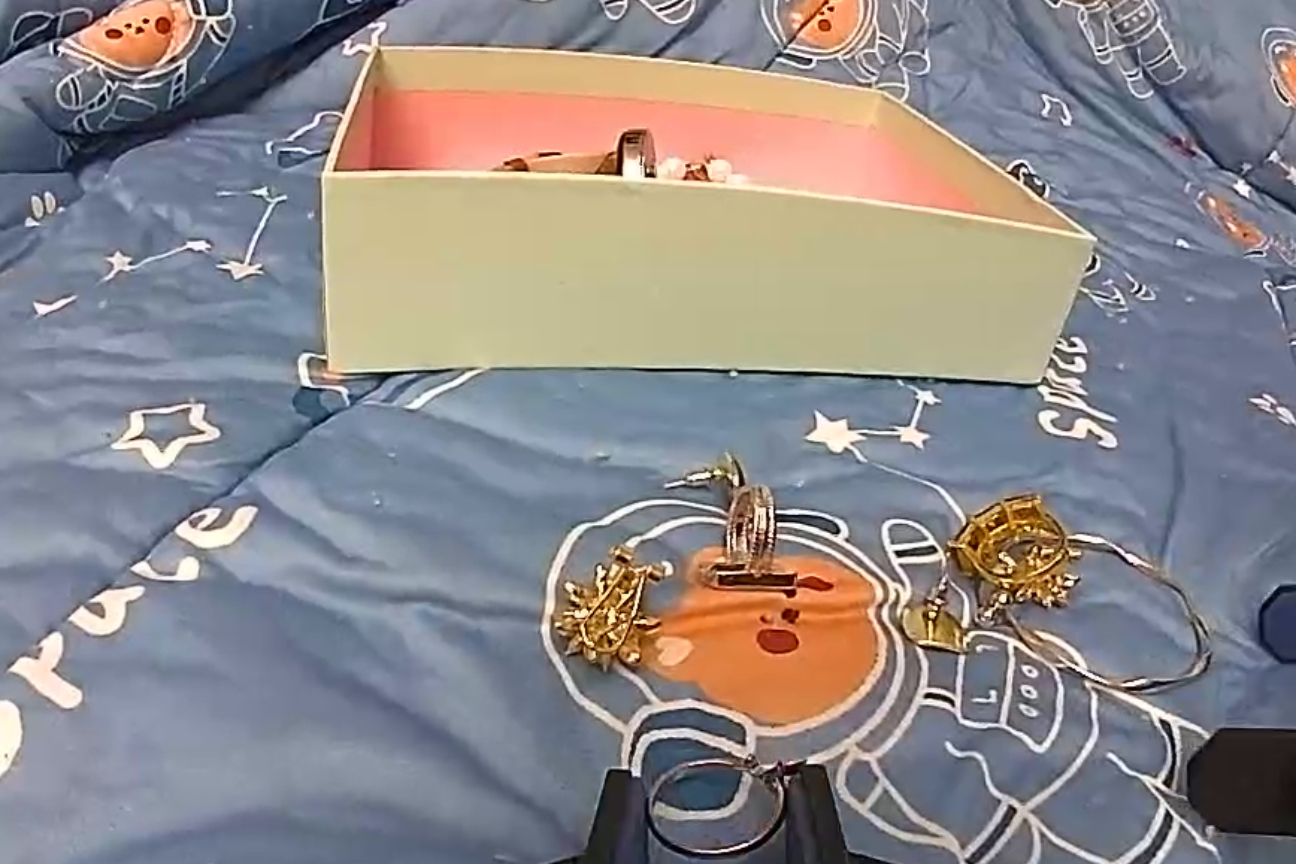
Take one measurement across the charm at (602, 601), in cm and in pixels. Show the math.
Real span ≈ 1.8 cm
Opposite edges: (563, 587), (659, 623)
Apparent span = √((659 − 563)² + (623 − 587)²) = 103 px
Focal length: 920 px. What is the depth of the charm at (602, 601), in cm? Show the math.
Depth = focal length × real span / apparent span = 920 × 1.8 / 103 = 16.1 cm
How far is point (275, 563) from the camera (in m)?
0.145
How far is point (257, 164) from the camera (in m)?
0.281
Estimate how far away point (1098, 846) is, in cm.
13.2
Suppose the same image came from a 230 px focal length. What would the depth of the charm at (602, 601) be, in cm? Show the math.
Depth = focal length × real span / apparent span = 230 × 1.8 / 103 = 4.0 cm
